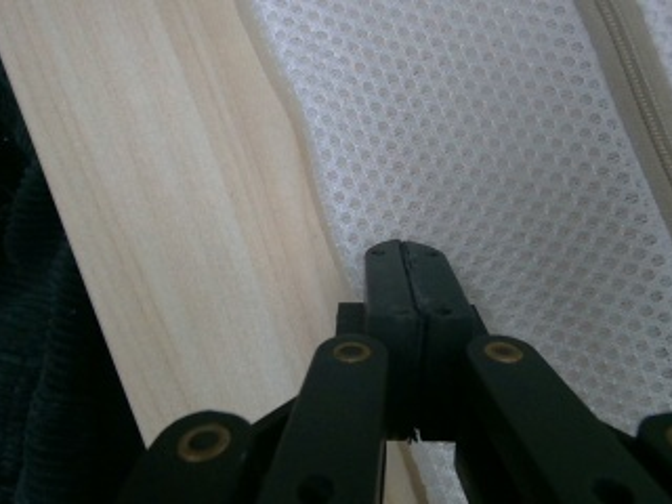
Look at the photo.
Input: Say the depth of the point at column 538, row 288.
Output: 9.2 cm
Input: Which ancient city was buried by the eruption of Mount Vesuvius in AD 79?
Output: Pompeii
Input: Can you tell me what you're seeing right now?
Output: A black gripper with its fingers together is above a white mesh item with a zipper, beside a pale wooden surface and some dark fabric.
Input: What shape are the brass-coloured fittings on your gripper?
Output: Round rings
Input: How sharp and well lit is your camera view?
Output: The image is a little soft and grainy, with fairly dim lighting.
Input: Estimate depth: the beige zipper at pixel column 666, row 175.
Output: 10.3 cm
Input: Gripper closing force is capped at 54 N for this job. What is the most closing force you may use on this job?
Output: I may use a closing force of up to 54 N.
